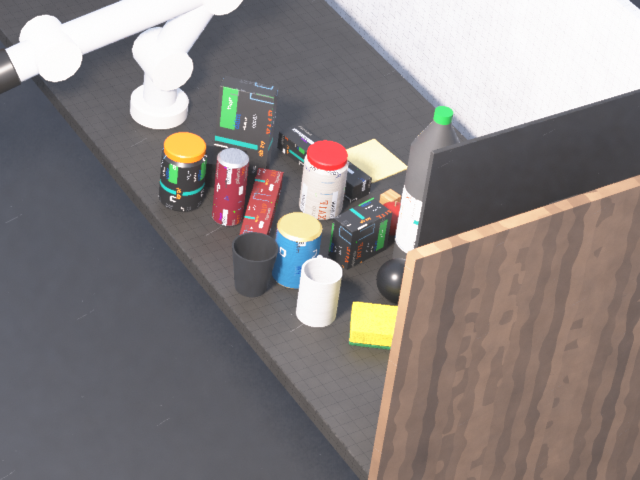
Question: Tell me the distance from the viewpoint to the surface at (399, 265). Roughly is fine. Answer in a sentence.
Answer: Relative to the camera, the surface at (399, 265) sits at a depth of 3.4 m.

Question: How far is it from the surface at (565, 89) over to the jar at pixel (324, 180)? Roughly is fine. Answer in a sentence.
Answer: A string stretched from the surface at (565, 89) to the jar at pixel (324, 180) would measure 0.5 m.

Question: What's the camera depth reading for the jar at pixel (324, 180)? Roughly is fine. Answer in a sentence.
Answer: The camera is separated from the jar at pixel (324, 180) by 3.5 m.

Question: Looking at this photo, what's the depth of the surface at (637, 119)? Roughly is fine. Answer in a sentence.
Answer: Along the camera's viewing axis, the surface at (637, 119) is 3.2 m out.

